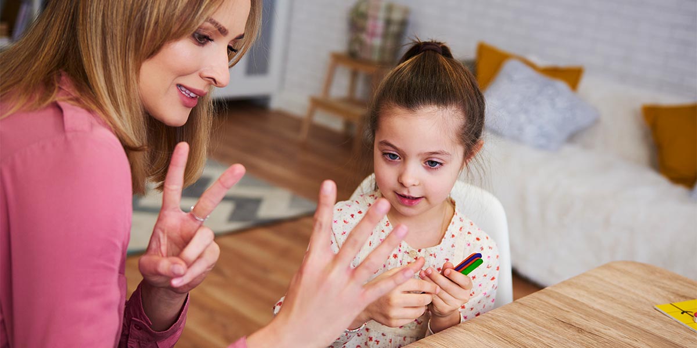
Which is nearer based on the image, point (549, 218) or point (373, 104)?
point (373, 104)

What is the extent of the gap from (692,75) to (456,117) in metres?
2.66

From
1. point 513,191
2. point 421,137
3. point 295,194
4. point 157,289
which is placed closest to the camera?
point 157,289

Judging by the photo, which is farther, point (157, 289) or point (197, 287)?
point (197, 287)

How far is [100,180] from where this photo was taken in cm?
74

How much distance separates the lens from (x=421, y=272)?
1032 mm

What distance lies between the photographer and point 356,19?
4.47 metres

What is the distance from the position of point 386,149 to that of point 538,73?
93.8 inches

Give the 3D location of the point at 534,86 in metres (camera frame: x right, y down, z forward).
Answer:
(0.92, -0.43, 3.28)

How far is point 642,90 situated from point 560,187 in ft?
3.11

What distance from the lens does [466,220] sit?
134 centimetres

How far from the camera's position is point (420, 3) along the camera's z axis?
446 cm

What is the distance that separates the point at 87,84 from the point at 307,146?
3647mm

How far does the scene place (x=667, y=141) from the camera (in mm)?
3043

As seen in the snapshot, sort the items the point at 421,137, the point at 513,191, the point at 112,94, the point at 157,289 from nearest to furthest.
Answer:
1. the point at 112,94
2. the point at 157,289
3. the point at 421,137
4. the point at 513,191

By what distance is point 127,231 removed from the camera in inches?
30.4

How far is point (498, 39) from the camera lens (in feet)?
13.4

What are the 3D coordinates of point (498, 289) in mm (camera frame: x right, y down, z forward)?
(298, 230, 1319)

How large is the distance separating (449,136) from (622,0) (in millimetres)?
2793

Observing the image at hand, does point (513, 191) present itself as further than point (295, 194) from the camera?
No

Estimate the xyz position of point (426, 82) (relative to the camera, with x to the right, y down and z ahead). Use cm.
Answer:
(14, -17, 124)

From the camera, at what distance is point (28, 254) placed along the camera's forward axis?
2.39ft

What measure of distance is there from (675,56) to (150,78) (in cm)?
322
